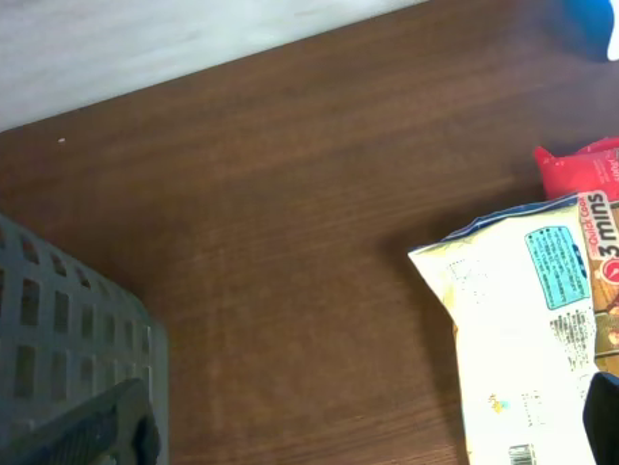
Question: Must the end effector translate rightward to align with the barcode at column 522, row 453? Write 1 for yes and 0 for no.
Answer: 1

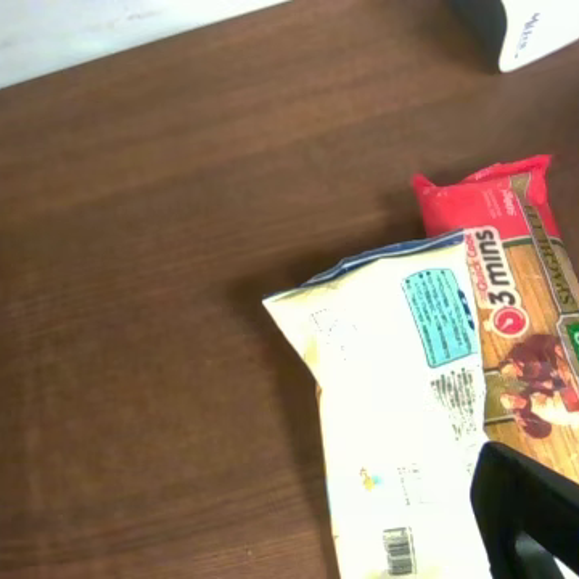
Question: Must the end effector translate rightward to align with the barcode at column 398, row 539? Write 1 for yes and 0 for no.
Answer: 1

